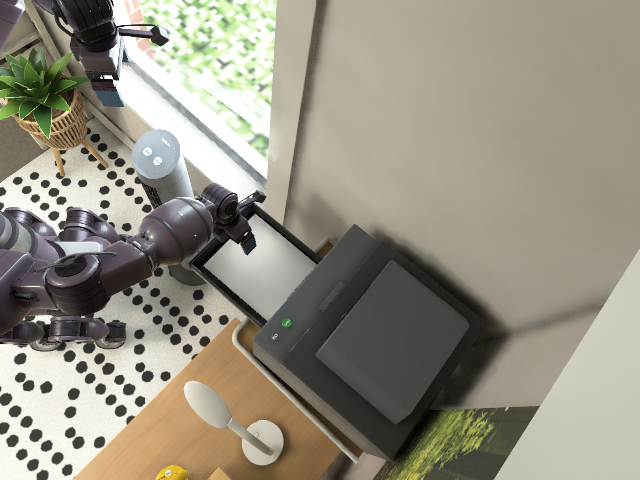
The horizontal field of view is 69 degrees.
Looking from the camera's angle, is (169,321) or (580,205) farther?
(169,321)

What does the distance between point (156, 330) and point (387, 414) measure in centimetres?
152.6

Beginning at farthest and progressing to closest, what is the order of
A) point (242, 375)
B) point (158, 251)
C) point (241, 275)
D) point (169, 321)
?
point (169, 321), point (242, 375), point (241, 275), point (158, 251)

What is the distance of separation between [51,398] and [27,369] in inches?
6.78

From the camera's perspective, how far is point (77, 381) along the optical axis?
2061 mm

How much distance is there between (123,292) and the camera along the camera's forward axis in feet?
7.294

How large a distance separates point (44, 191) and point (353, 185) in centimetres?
191.9

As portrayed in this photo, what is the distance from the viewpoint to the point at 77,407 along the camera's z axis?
202.5 cm

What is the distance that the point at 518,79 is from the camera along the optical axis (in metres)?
0.616

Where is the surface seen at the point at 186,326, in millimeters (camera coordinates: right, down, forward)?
(-633, 410, 2206)

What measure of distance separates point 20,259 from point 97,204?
63.28 inches

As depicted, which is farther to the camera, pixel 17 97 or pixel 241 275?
pixel 17 97

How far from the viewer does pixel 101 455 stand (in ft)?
4.235

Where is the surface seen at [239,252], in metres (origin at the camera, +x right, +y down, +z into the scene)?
(-0.224, 0.035, 1.294)

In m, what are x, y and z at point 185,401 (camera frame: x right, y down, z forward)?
(-0.395, 0.474, 1.367)

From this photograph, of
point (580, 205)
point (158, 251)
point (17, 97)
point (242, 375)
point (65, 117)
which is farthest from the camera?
point (65, 117)

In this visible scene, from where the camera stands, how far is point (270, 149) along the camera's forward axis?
4.128 feet

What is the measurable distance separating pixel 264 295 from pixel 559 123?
2.794 feet

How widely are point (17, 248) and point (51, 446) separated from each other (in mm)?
1054

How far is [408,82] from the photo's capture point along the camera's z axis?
757 mm

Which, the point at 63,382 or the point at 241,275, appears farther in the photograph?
the point at 63,382

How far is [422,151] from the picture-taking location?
0.854 m

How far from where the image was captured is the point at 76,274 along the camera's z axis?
84.4 cm
